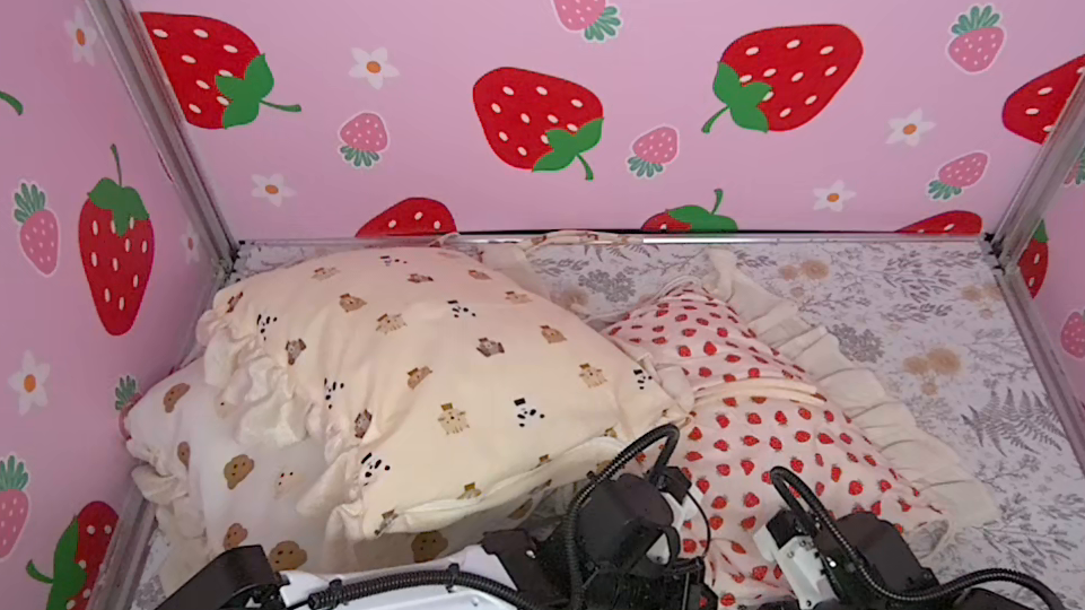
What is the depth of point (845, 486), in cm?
92.0
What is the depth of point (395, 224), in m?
1.270
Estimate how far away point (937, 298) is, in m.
1.187
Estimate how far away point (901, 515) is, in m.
0.928
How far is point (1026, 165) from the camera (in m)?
1.177
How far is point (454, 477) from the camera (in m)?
0.771
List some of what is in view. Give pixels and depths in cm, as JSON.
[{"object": "cream bear print pillow", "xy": [413, 390], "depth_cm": 79.5}]
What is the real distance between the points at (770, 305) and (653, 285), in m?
0.170
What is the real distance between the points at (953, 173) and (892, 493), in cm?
52.5
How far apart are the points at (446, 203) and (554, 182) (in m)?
0.175
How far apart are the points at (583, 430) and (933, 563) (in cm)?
43.3
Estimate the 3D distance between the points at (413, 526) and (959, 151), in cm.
92.0
